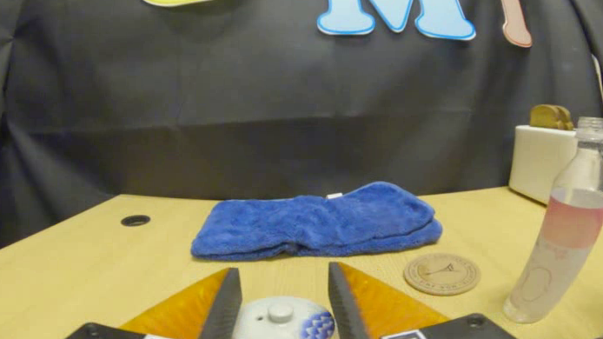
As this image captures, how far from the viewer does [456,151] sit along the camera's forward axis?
57.3cm

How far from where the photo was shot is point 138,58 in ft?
1.581

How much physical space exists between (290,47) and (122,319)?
57.5 cm

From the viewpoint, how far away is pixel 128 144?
0.533 m

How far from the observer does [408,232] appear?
0.361 meters

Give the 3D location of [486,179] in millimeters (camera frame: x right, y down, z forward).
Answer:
(451, 39, 571)

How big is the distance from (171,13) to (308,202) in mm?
533

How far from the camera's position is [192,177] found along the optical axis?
0.571m

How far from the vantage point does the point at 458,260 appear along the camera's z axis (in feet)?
0.977

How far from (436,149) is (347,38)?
1.104 feet

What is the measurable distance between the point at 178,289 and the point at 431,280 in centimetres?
28.3

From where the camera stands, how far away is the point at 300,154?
0.565 meters

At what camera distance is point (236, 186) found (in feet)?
1.899

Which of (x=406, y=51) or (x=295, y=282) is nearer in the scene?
(x=295, y=282)

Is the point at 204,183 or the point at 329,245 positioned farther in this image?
the point at 204,183

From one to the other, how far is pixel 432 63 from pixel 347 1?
0.244m

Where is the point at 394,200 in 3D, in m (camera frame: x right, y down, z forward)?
(0.155, 0.060, 0.442)

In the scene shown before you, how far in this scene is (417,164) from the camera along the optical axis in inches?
22.97

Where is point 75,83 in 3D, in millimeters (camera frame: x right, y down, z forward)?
(-537, -221, 468)

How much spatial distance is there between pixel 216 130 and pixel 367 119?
311 millimetres

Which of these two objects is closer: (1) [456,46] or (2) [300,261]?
(2) [300,261]
